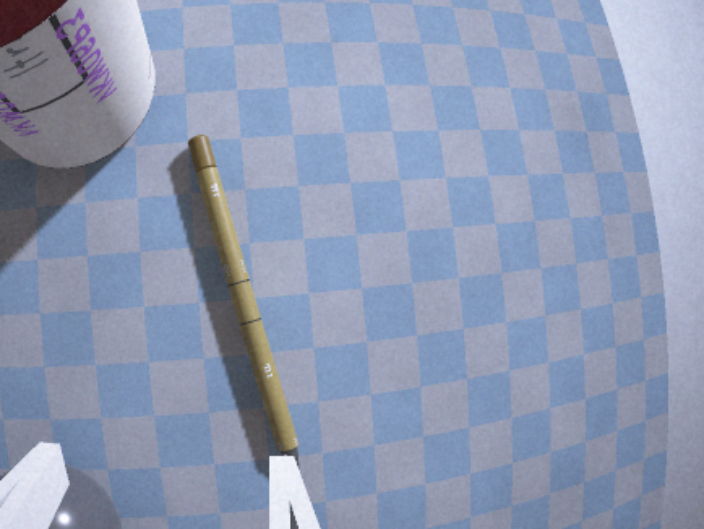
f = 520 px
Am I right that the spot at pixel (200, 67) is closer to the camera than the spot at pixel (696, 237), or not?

Yep.

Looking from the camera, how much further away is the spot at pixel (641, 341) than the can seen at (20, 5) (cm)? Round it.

Approx. 16cm.

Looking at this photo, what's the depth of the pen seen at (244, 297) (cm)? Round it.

Approx. 20cm.

